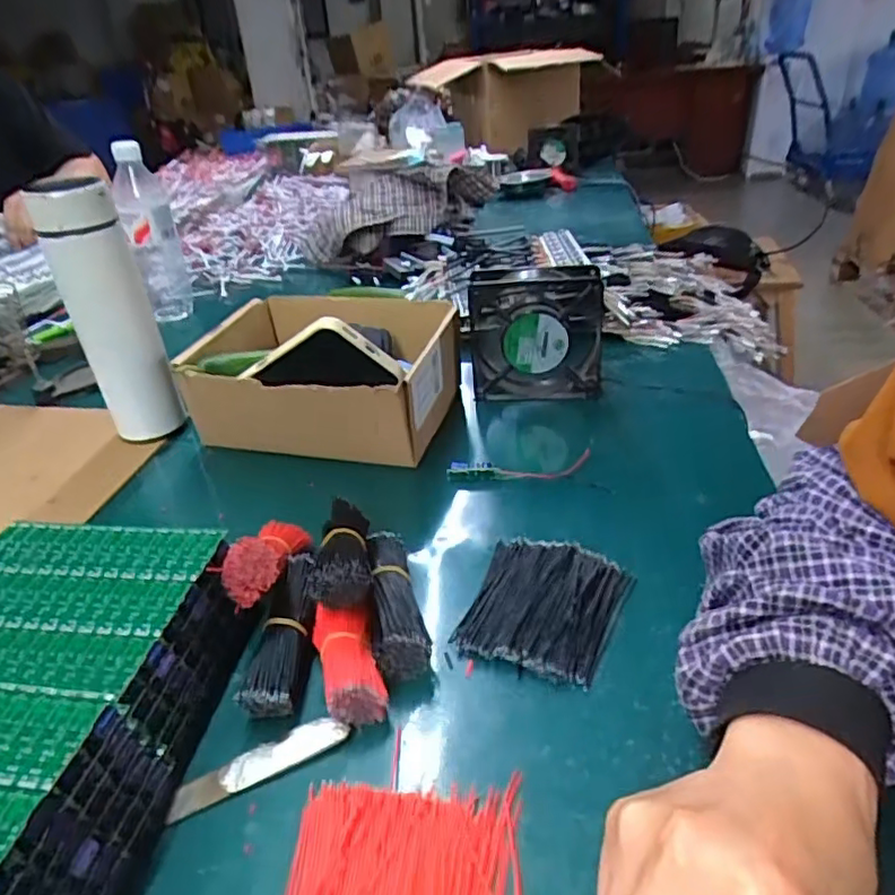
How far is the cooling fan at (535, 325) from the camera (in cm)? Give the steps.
Edge pixels: (535, 267), (535, 400)
Real size ≈ 12.5 cm
Apparent size = 400 - 267 = 133 px
Focal length ≈ 650 px
Distance from the camera = focal length · real size / apparent size = 650 · 12.5 / 133 = 61.1 cm
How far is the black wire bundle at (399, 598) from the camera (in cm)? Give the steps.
Edge pixels: (377, 532), (409, 680)
Real size ≈ 9.5 cm
Apparent size = √((409 - 377)² + (680 - 532)²) = 151 px
Distance from the camera = focal length · real size / apparent size = 650 · 9.5 / 151 = 40.9 cm
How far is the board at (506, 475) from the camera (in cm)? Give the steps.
Edge pixels: (447, 477), (587, 461)
Real size ≈ 11.5 cm
Apparent size = √((587 - 447)² + (477 - 461)²) = 141 px
Distance from the camera = focal length · real size / apparent size = 650 · 11.5 / 141 = 53.0 cm
